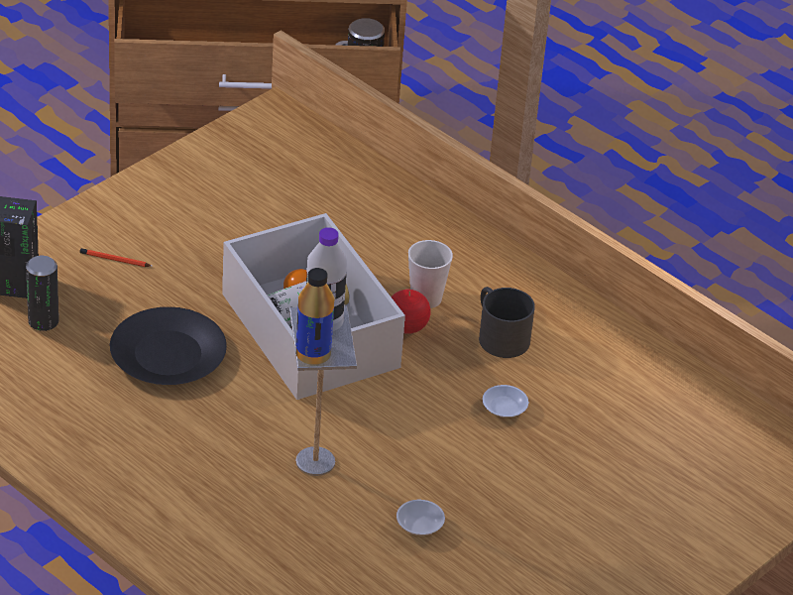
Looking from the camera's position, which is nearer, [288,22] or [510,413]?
[510,413]

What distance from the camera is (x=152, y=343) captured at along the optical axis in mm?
4530

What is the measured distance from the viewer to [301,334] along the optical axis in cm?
407.4

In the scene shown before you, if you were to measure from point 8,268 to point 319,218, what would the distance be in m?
0.552

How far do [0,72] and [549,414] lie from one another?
247.1 cm

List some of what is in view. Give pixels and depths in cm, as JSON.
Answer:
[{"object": "plate", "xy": [168, 345], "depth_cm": 452.9}, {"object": "pencil", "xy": [114, 258], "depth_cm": 469.2}]

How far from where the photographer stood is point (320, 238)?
13.335 feet

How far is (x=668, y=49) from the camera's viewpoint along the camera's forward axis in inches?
264.64

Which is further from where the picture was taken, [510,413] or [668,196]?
[668,196]

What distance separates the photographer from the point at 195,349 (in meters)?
4.526

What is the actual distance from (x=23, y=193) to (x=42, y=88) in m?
0.413

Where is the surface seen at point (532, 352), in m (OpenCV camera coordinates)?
(0.238, 0.096, 4.580)

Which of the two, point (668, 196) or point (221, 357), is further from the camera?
point (668, 196)

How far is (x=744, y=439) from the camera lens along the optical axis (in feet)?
14.587

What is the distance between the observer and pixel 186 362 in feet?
14.763

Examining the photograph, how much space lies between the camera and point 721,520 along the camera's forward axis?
4297 mm

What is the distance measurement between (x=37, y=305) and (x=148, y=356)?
209 millimetres

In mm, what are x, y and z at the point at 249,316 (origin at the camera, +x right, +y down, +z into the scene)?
(-256, 34, 4553)
